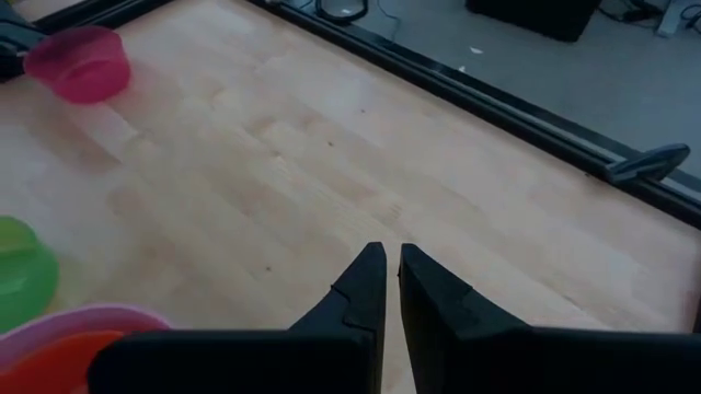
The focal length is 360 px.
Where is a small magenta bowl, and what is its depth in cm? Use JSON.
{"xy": [79, 62], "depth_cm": 49.5}
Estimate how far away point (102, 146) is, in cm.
44.9
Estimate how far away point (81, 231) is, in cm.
38.3
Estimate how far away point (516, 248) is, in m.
0.379
